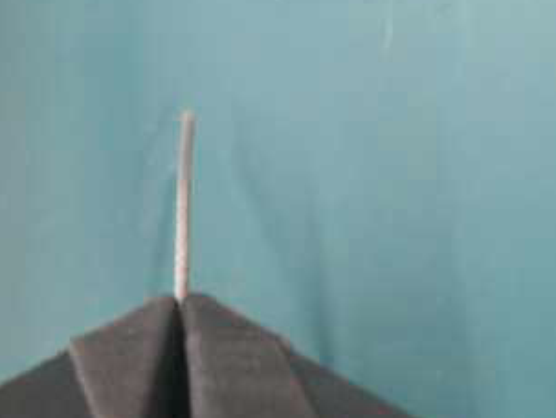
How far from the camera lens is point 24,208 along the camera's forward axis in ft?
0.67

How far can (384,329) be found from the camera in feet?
0.65

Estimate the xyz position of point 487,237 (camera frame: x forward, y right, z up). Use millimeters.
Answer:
(203, 35, -5)

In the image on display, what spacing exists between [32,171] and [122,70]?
0.02 m

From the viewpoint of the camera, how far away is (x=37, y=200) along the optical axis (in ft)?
0.67

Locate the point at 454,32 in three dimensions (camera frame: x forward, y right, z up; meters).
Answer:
(0.216, 0.031, 0.031)

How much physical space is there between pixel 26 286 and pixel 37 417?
0.11 m

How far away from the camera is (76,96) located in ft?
0.69

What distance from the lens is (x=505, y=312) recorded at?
0.652 feet

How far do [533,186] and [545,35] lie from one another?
2.9 centimetres

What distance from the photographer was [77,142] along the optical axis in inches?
8.14

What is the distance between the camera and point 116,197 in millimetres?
204

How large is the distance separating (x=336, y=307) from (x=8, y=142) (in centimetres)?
6.4

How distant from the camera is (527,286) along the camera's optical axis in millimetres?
200

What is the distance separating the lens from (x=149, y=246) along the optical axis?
20.1cm

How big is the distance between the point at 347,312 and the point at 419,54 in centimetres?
4.9

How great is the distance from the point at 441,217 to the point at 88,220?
0.196 ft

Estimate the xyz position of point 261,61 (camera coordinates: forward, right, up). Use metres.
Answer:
(0.213, -0.003, 0.026)
